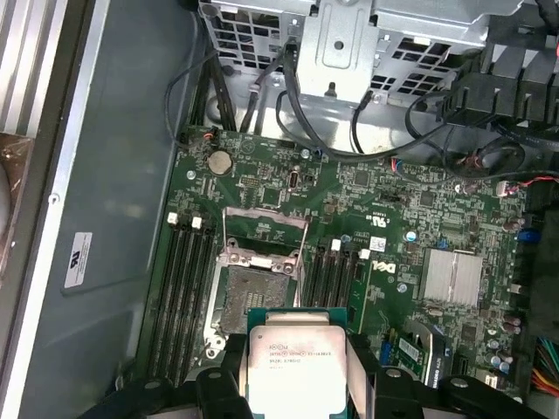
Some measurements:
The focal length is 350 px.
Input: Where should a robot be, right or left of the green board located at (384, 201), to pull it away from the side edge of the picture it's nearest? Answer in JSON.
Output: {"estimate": "left"}
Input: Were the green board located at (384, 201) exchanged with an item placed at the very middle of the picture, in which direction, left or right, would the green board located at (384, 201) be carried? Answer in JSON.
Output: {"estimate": "left"}
